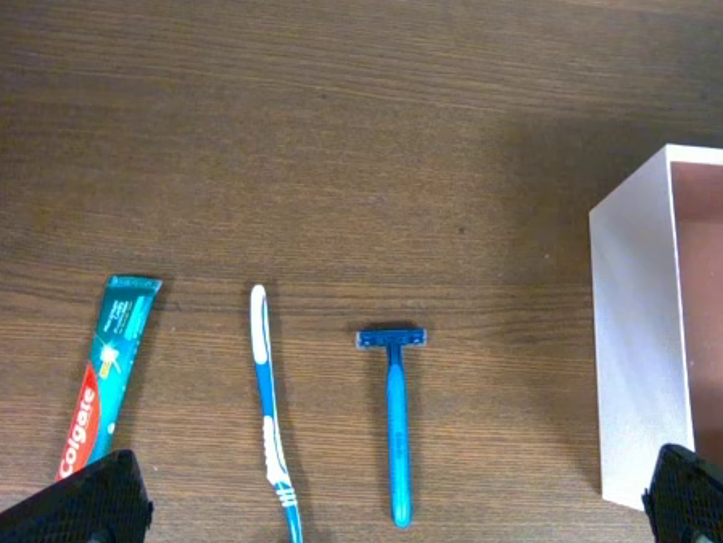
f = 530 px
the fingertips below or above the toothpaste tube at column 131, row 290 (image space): below
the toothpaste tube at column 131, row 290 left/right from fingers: 6 inches left
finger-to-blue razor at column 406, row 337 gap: 9 inches
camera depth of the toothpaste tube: 12 inches
